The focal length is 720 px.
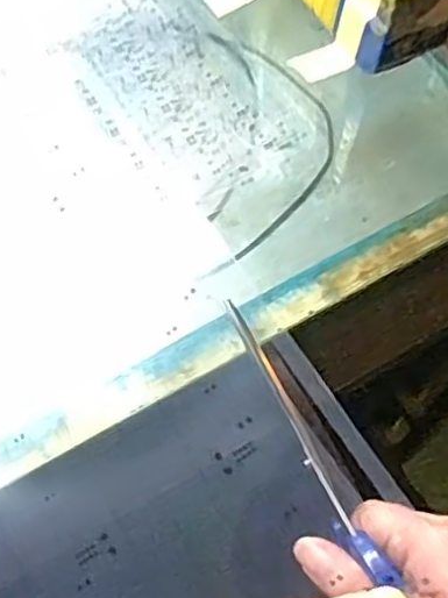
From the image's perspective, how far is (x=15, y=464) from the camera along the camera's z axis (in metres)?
0.314

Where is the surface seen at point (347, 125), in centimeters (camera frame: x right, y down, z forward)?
(10.3, -14.5, 65.0)

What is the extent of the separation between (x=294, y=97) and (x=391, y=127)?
88 mm

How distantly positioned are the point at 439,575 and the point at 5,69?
0.362 meters

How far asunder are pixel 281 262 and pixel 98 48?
217mm

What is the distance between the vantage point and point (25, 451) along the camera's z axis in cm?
31.7

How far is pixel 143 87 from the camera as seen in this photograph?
0.429 metres

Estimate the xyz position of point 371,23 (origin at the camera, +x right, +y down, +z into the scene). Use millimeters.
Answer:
(78, -146, 417)

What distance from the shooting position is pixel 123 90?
42.8cm

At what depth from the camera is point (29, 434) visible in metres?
0.320

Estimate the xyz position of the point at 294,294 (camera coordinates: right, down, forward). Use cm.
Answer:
(3.5, -0.1, 36.9)

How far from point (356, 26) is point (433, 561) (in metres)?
0.295

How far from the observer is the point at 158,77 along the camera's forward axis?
1.427 ft

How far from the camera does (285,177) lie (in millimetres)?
618

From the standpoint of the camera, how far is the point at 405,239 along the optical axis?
0.389 meters

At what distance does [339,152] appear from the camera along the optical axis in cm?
63.8
